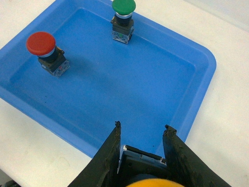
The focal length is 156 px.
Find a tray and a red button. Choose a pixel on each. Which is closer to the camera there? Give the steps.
Tray: at (202, 62), depth ≈ 28.3 cm
Red button: at (41, 43), depth ≈ 21.1 cm
Comparison: 21.1 < 28.3
Answer: red button
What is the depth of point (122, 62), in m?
0.29
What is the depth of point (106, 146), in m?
0.08
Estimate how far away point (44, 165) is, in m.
0.23
